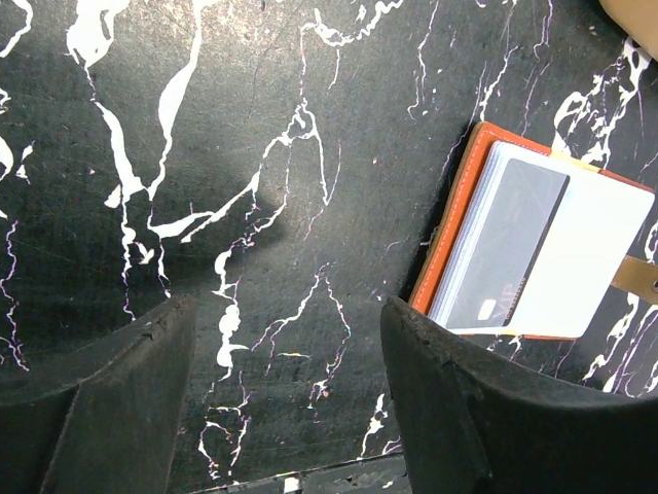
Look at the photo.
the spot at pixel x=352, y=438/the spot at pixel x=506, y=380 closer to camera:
the spot at pixel x=506, y=380
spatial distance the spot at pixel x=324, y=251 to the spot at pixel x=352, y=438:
11.7 centimetres
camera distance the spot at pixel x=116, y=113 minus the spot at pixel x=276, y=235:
-4.3 centimetres
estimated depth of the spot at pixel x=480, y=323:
23.7 centimetres
